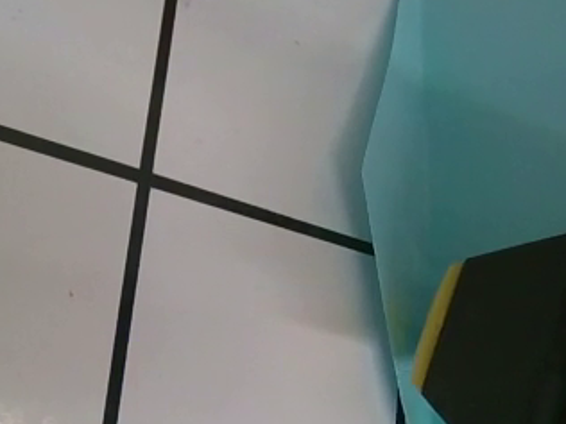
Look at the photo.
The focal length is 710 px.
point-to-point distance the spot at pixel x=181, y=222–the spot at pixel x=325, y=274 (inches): 2.0
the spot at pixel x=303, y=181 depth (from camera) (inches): 8.6
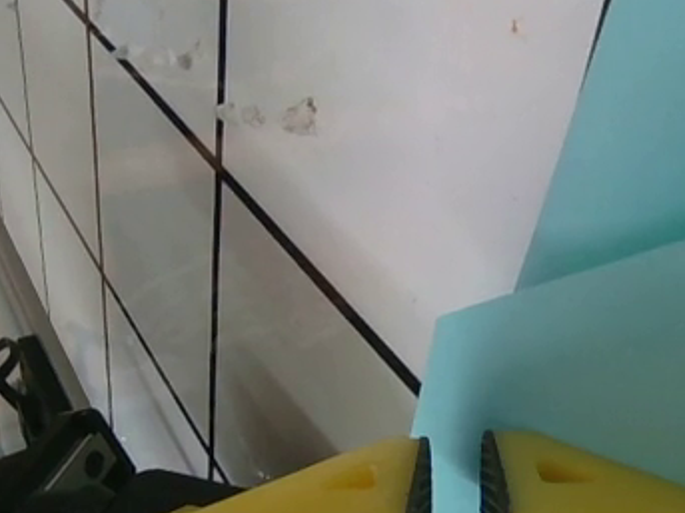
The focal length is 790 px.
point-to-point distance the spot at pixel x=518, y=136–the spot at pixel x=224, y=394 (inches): 5.8
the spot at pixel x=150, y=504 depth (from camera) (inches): 6.5
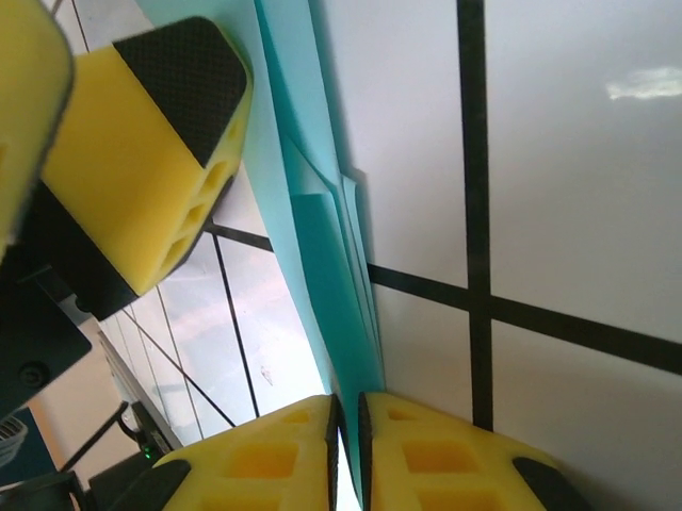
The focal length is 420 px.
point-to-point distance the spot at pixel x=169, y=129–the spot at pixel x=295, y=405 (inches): 2.4
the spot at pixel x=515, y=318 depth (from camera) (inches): 2.4
